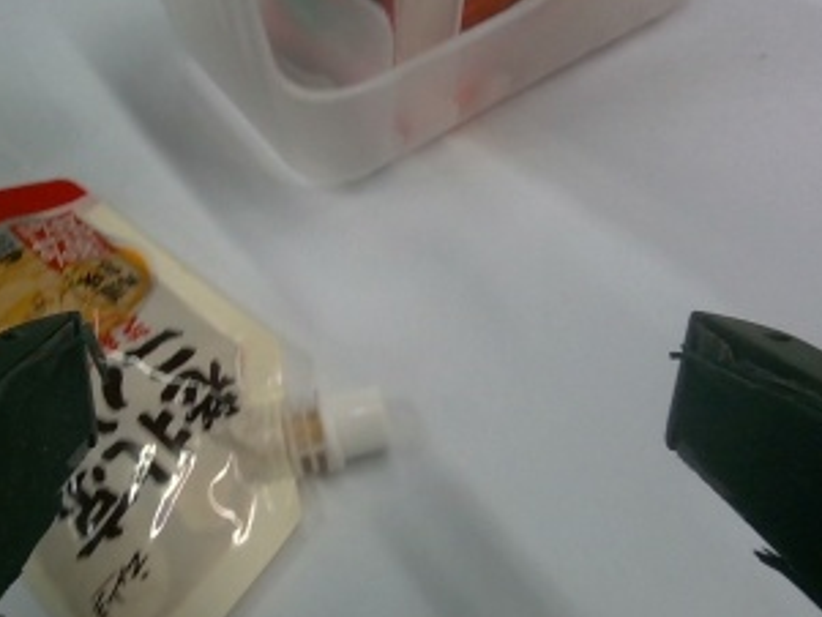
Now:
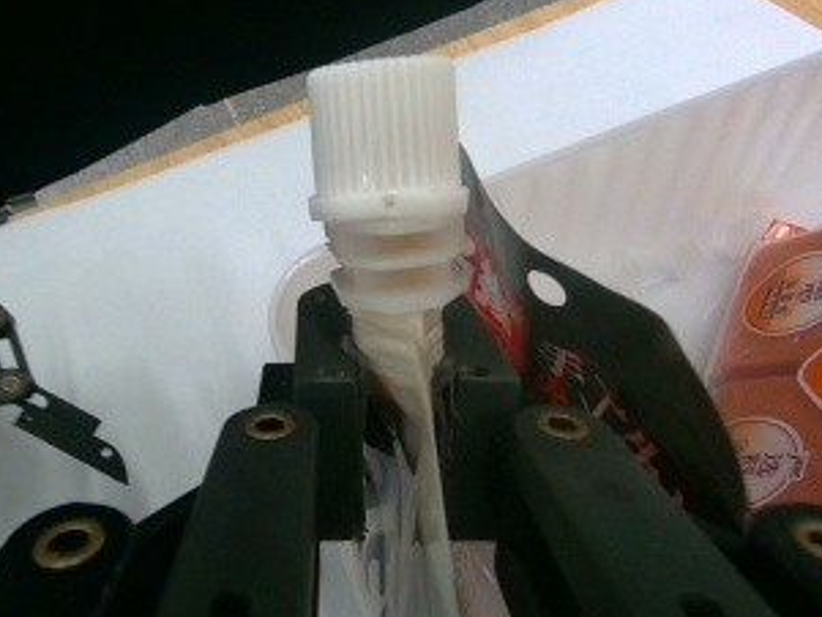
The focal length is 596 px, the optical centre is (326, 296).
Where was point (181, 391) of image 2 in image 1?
[14, 66]
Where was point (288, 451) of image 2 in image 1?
on the gripper
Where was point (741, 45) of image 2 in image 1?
out of view
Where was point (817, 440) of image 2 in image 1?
out of view
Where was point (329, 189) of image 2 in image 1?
out of view
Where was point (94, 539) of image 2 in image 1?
on the gripper
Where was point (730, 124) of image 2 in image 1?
out of view
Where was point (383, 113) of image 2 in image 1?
out of view
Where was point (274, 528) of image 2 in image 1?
on the gripper
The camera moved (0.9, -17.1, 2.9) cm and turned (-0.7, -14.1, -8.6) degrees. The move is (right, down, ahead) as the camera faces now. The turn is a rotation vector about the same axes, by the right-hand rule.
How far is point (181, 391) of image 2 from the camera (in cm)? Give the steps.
In image 1: (14, 66)
Lens distortion: small
Without the rotation = (14, 66) rotated by (0.7, 14.1, 8.6) degrees = (215, 47)
Parallax in y = 47 - 391 = -344 px
Pixels from centre = 47 - 296 = -249 px
Depth = (focal length * move down - pixels from centre * move ahead) / parallax = (596 * (-17.1) - (-249) * 2.9) / (-344) = (-10191.6 - (-722.1)) / (-344) = -9469.5 / (-344) = 27.5 cm
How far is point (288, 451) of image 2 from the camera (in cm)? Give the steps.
In image 1: it moves with the camera, so can't triangulate
Depth by eye ≈ 7.0 cm
